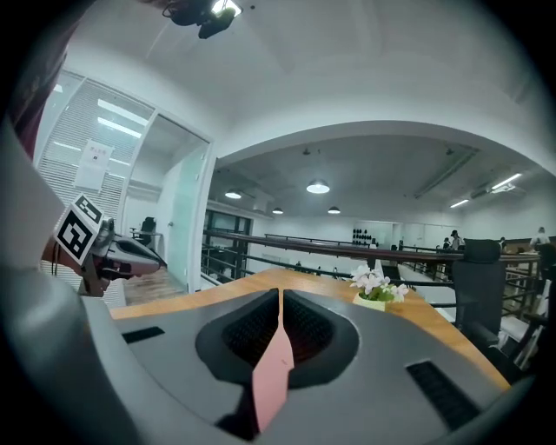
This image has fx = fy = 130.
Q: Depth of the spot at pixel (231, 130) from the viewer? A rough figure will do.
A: 1.9 metres
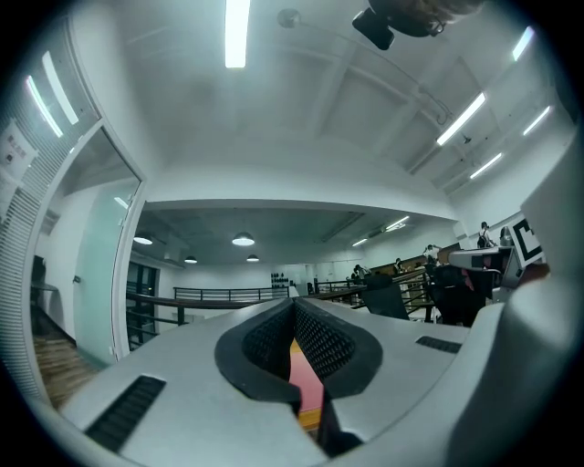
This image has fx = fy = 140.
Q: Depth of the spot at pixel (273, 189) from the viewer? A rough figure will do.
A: 1.8 metres
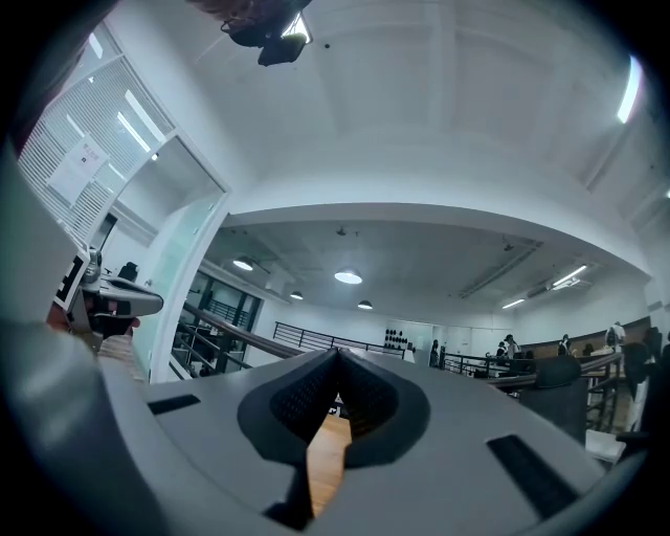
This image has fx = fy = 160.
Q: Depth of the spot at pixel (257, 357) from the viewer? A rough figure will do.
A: 5.3 metres
